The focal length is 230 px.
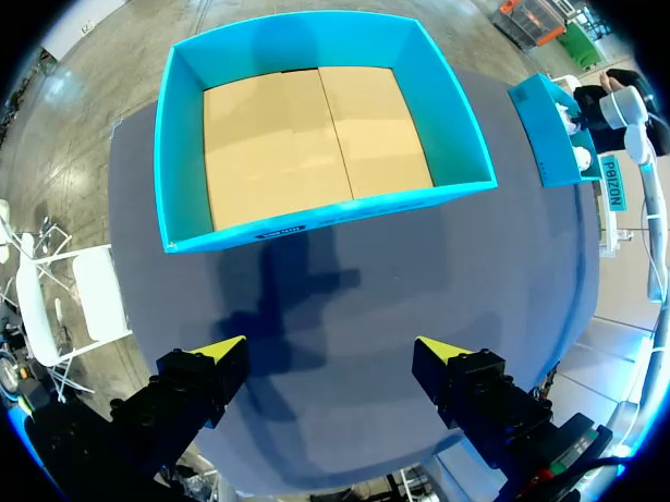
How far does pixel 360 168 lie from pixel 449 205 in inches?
6.77

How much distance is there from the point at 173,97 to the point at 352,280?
0.360 m

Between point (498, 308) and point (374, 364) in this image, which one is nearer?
point (374, 364)

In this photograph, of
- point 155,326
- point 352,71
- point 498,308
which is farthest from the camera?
point 498,308

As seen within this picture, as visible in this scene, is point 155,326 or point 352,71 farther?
point 352,71

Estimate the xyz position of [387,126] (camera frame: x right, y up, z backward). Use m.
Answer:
(0.088, 0.209, -0.342)

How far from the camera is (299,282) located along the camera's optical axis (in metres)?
0.331

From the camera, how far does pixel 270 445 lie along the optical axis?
329 mm

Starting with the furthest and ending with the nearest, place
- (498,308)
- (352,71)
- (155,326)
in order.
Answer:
(498,308)
(352,71)
(155,326)

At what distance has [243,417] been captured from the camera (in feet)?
1.053

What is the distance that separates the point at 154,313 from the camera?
0.294 meters

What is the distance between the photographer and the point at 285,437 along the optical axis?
33.3 cm

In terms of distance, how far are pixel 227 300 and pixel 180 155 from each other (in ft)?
0.709

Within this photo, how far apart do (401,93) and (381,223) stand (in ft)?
0.848

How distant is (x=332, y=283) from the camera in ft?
1.111

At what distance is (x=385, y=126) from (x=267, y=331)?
14.99 inches

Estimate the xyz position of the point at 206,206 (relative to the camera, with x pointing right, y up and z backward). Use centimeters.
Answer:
(-18.3, 6.4, -28.8)

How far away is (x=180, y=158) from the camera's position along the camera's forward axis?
210mm

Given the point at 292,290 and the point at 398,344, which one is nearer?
the point at 292,290

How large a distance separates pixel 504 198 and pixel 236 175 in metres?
0.520

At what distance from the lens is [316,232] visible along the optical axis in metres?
0.333

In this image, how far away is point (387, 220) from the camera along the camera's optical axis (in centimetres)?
34.8

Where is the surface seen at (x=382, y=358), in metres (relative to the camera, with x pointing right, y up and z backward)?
(0.082, -0.183, -0.355)
